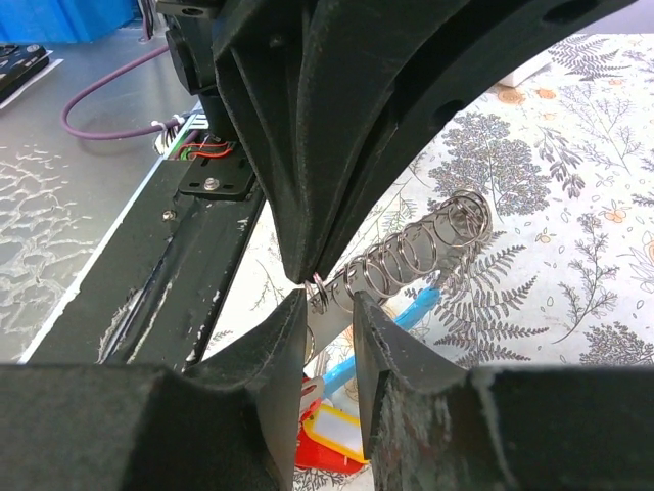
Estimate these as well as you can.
Give me the depth of the spot at 610,130. (Unit: cm) Reply in plain English.
=> It's about 39.4cm away.
dist the spot at 221,119 to the spot at 266,46? (Unit: cm) Reply in plain English.
=> Around 31.1cm, point to point.
What's the distance from my viewpoint to the spot at 221,119? (Unit: cm) Reply in plain English.
=> 39.2cm or so.
Figure out whether the spot at 97,129 or the spot at 266,46 is nearer the camera. Reply in plain English.
=> Should be the spot at 266,46.
which of the spot at 413,264 and the spot at 311,453 does the camera see from farther away
Reply in plain English.
=> My answer is the spot at 311,453.
